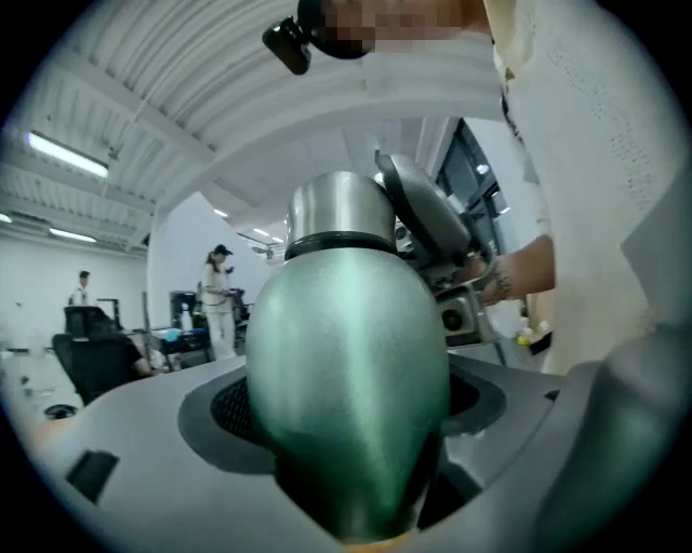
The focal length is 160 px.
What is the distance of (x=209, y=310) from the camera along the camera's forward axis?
1.349m

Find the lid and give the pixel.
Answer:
(336,212)
